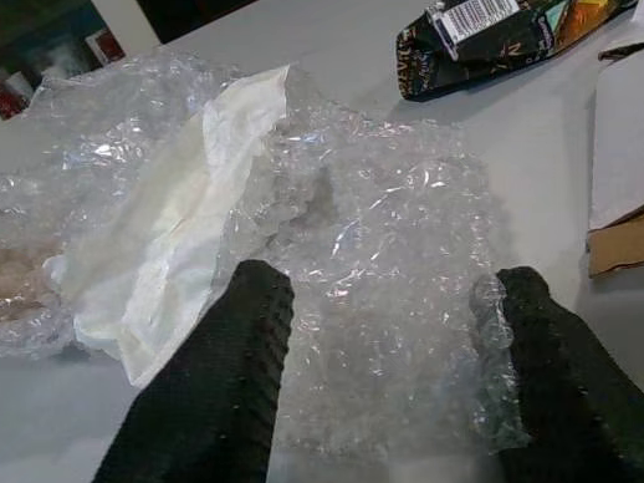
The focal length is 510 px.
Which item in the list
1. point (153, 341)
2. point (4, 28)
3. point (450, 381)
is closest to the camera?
point (450, 381)

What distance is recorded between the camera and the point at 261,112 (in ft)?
0.517

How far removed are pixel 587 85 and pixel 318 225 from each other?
118mm

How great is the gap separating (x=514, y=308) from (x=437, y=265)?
0.097 ft

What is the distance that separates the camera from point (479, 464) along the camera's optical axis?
3.41 inches

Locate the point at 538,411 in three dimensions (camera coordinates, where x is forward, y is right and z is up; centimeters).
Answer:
(7.3, 3.2, -2.5)

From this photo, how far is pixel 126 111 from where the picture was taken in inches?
6.86

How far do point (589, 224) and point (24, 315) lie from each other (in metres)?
0.155

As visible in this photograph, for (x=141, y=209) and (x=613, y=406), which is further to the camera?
(x=141, y=209)

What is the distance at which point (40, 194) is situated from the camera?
0.162m

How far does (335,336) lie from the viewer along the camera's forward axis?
0.358ft

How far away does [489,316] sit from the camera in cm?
9.2

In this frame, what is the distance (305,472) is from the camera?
10.1 cm

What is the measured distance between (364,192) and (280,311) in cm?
4.9

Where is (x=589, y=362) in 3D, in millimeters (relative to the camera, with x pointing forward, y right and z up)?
(68, 37, -17)

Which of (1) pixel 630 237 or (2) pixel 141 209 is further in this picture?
(2) pixel 141 209

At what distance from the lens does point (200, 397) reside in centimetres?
6.4

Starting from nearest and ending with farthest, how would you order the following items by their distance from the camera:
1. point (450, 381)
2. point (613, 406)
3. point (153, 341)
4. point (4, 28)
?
point (613, 406) → point (450, 381) → point (153, 341) → point (4, 28)

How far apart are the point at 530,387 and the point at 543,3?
0.172 metres

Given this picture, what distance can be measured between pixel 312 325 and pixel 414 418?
0.102ft

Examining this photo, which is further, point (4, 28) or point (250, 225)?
point (4, 28)

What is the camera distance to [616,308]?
3.89 inches

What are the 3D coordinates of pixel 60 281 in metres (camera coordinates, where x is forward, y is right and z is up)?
(0.145, -0.073, -0.011)
